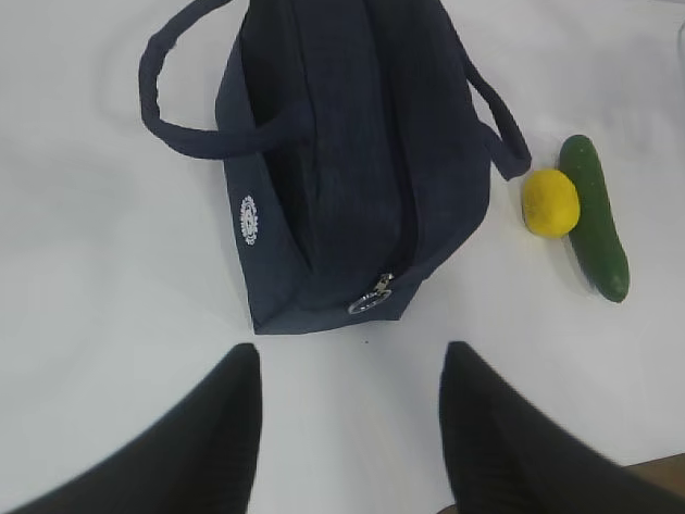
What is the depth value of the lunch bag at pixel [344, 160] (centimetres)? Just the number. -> 28.6
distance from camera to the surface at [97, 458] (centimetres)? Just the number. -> 37.2
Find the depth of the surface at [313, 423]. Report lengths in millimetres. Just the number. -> 420
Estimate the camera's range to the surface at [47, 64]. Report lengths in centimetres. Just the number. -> 45.6
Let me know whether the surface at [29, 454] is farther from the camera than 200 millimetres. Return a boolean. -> True
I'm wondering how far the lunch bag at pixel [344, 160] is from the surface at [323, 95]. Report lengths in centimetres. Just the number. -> 4.0
